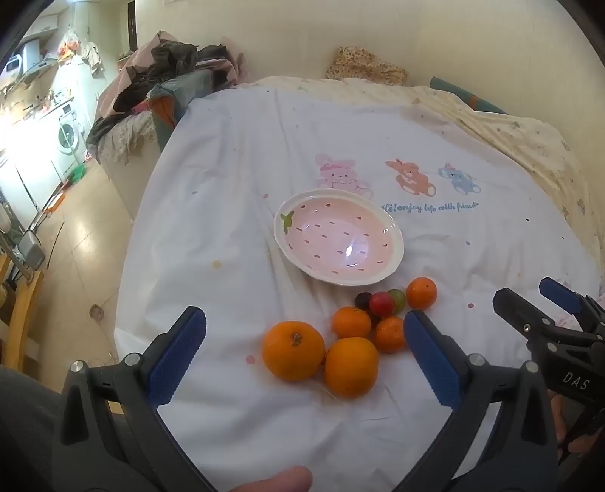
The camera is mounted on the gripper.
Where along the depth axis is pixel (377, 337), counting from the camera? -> 24.3 centimetres
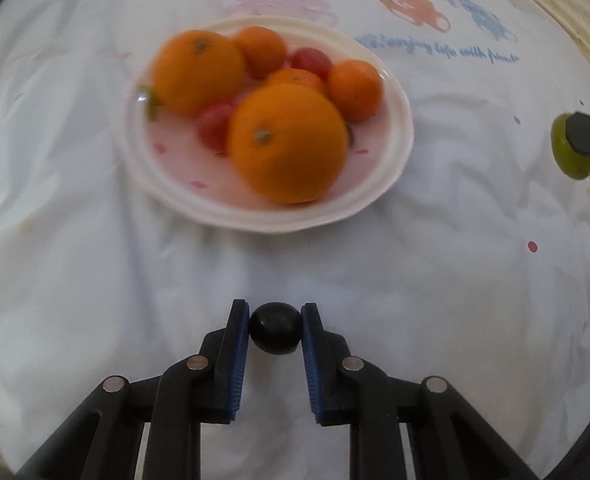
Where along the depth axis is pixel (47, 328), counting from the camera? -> 11.0 centimetres
